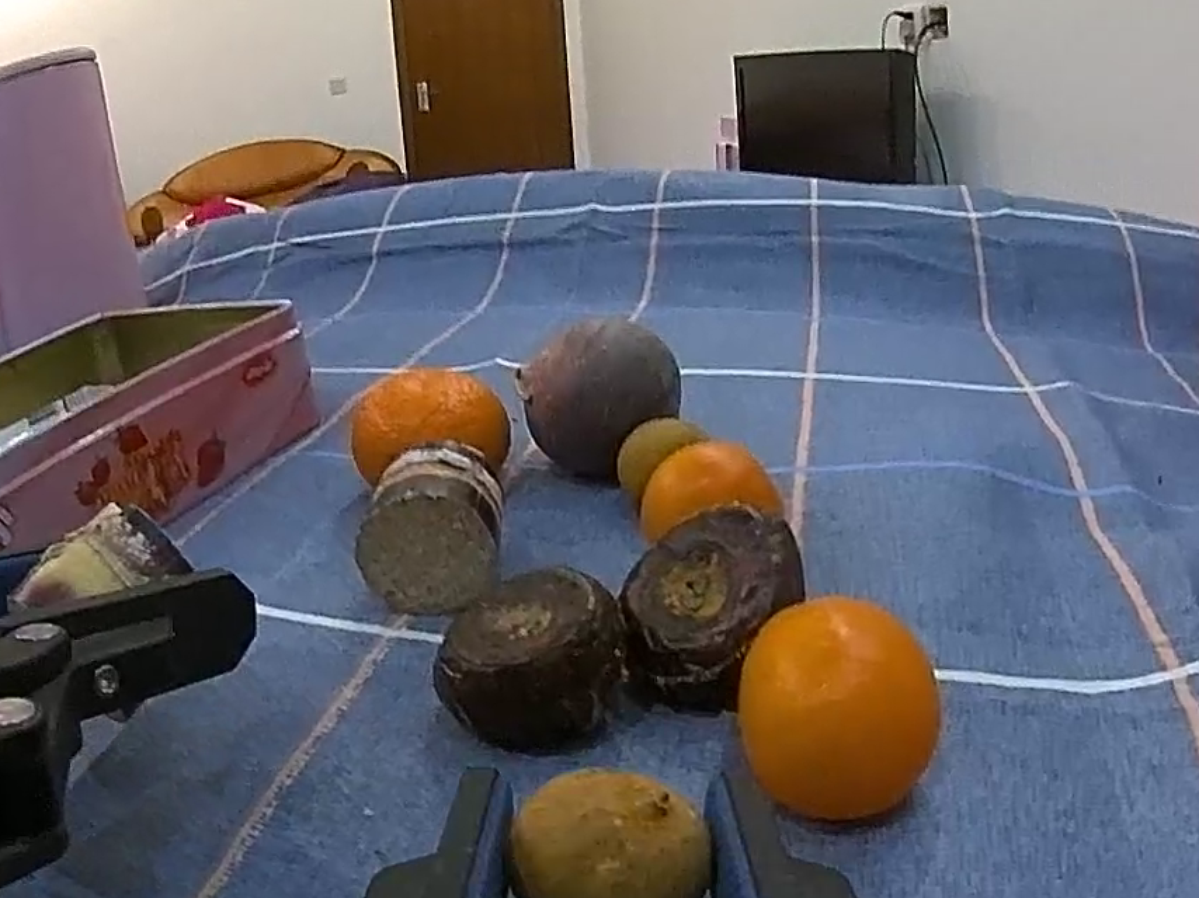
the brown round fruit near (603, 379) how wide
Give it in inches. Format: JSON
Answer:
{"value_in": 1.9}
Is the brown round fruit near (603, 379) nearer to the camera than the small brown-yellow round fruit near (610, 855), or the other way round? Format: JSON
Answer:
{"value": "small brown-yellow round fruit"}
